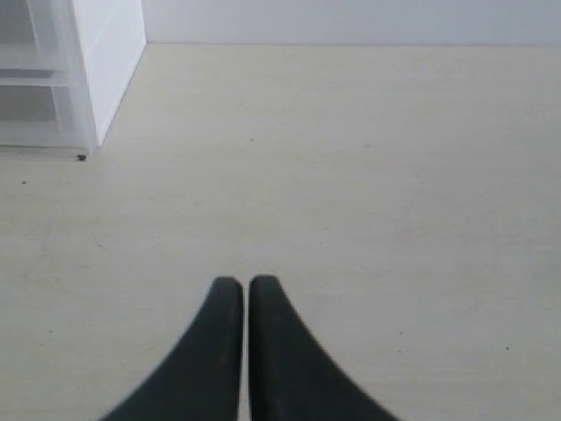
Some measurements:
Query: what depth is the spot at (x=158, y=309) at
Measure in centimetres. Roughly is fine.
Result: 34cm.
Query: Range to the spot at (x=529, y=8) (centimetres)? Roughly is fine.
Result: 64cm.
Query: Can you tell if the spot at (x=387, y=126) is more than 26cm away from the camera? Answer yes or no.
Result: Yes.
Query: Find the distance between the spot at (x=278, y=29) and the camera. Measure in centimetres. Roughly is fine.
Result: 65cm.
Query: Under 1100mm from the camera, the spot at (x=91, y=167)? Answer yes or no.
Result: Yes.
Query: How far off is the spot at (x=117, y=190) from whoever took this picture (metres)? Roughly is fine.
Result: 0.43m.
